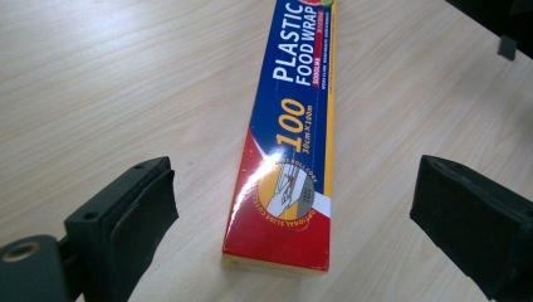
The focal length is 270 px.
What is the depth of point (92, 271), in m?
0.061
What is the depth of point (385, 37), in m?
0.309
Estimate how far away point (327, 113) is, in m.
0.172
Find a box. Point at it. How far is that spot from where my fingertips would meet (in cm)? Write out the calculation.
Where the fingertips would meet: at (289, 169), depth ≈ 11.4 cm
Box: at (277, 238), depth ≈ 13.0 cm
Ahead = object depth - fingertip depth = 13.0 - 11.4 = 1.6 cm
Right of the fingertips ≈ -0.5 cm
Down from the fingertips ≈ 3.4 cm
Straight-line distance = √(ahead² + right² + down²) = √(1.6² + (-0.5)² + 3.4²) = 3.8 cm
